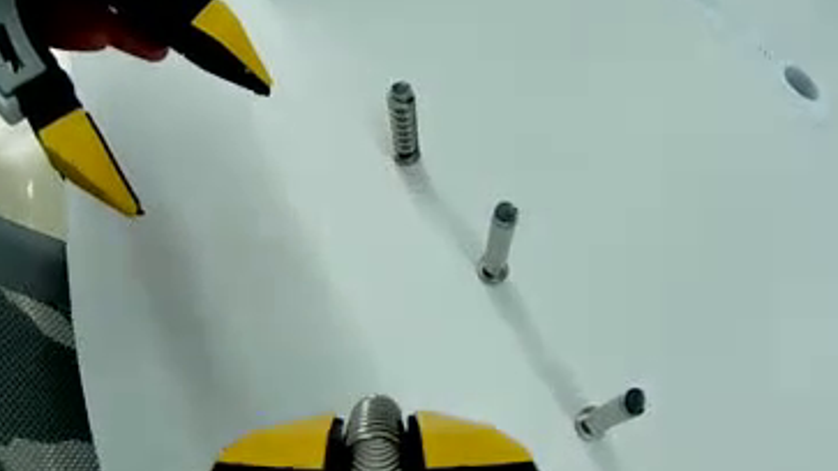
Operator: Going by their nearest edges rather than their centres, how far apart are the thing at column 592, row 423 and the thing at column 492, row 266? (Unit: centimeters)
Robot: Roughly 8 centimeters.
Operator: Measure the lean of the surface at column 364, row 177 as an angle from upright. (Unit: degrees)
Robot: Roughly 90°.
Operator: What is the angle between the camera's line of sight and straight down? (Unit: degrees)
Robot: Roughly 29°.
